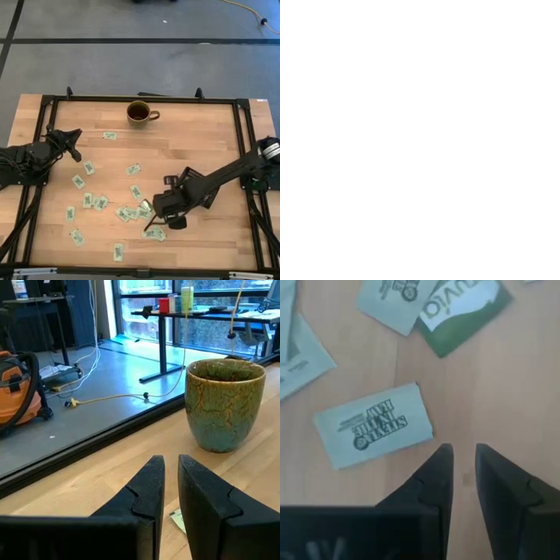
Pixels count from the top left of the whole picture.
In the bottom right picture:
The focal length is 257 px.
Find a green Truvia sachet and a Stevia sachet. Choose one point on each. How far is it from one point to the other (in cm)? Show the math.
Green Truvia sachet: at (461, 312), depth ≈ 14.1 cm
Stevia sachet: at (374, 425), depth ≈ 14.6 cm
Difference in the image plane ≈ 8.0 cm
Depth difference = 14.6 − 14.1 = 0.5 cm
Straight-line distance = √(difference in the image plane² + depth difference²) = √(8.0² + 0.5²) = 8.0 cm
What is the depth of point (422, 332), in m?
0.14
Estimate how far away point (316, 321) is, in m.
0.14
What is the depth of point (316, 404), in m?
0.14
